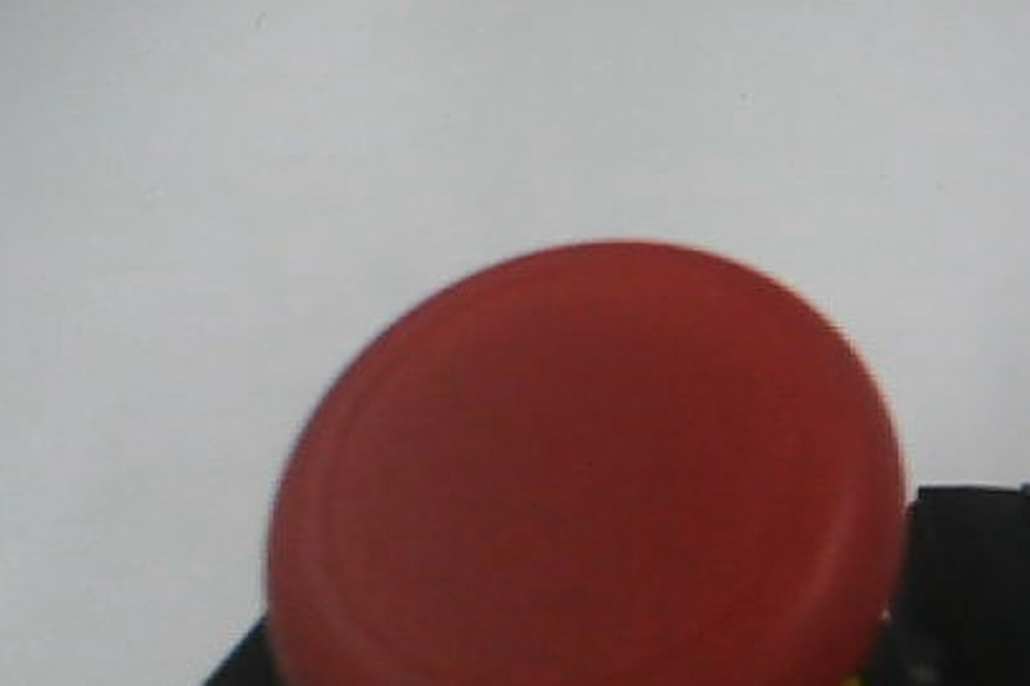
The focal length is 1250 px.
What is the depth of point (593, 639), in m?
0.070
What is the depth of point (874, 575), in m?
0.075
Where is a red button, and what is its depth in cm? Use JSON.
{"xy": [583, 568], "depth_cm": 7.4}
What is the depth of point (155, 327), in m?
0.191
